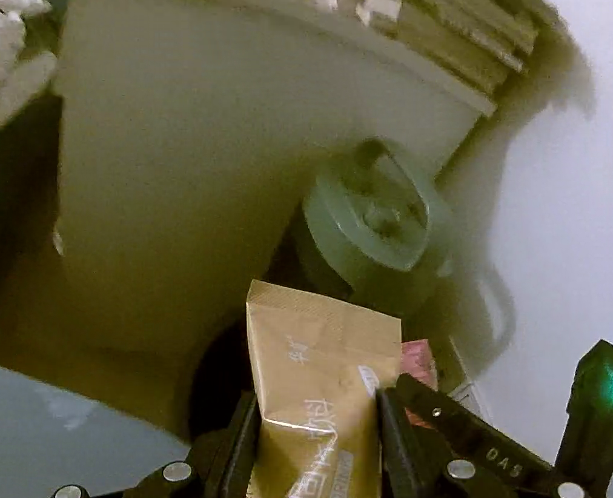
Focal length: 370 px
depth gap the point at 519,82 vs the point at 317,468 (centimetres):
38.5
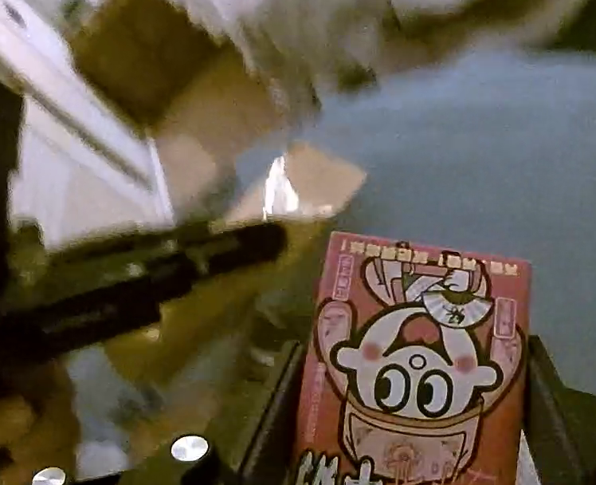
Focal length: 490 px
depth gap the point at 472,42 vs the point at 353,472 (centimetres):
31.5
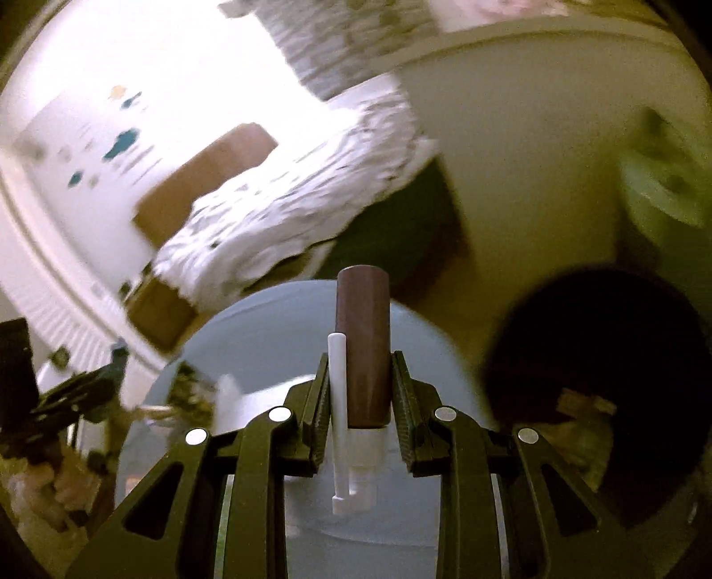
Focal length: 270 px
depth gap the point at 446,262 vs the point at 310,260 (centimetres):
34.2
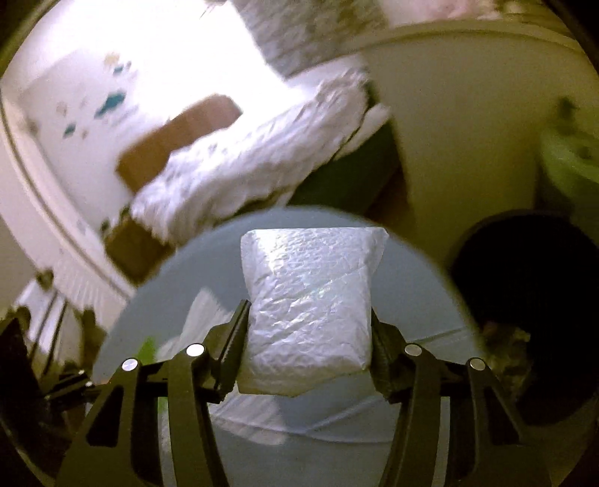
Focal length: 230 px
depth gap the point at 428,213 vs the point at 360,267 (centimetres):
48.2
